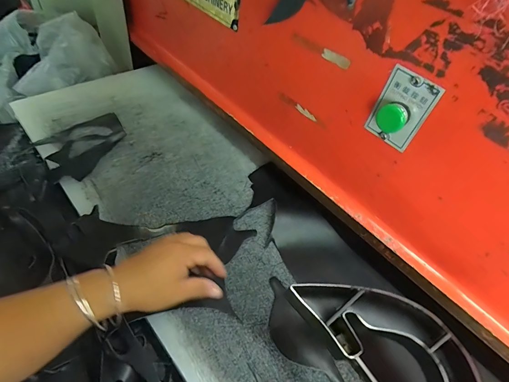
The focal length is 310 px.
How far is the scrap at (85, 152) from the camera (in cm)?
56.3
